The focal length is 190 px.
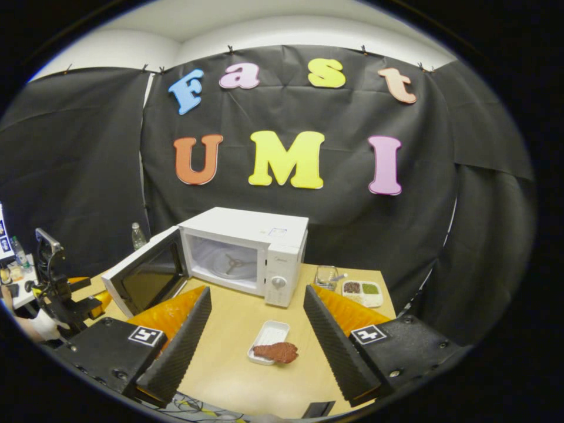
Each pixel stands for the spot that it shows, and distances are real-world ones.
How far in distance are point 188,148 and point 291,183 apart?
0.617m

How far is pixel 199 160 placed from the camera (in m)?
0.906

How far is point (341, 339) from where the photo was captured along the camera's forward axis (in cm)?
7.0

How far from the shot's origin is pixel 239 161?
0.876m

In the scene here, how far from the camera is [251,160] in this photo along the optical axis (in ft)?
2.899

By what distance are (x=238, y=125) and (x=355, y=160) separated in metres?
0.598

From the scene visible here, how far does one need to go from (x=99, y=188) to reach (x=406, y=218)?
5.244 feet

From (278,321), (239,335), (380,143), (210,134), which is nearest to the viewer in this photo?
(239,335)

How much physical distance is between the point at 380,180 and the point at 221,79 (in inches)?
39.88

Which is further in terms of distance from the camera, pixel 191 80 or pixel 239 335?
pixel 191 80

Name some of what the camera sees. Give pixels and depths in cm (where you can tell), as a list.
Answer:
- small white tray (268, 336): 38.3 cm
- divided dish (362, 292): 56.6 cm
- glass (325, 276)
- white microwave (249, 249)

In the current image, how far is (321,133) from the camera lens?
0.795 meters

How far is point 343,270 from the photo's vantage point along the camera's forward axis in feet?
2.428

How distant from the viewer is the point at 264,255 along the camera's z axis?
19.46 inches

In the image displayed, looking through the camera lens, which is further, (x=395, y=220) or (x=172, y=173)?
(x=172, y=173)

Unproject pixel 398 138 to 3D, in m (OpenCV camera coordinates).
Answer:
(0.564, -0.385, 0.695)

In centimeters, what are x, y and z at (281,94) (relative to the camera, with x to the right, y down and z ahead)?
(2.5, -66.5, 77.5)

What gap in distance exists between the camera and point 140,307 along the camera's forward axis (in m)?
0.298
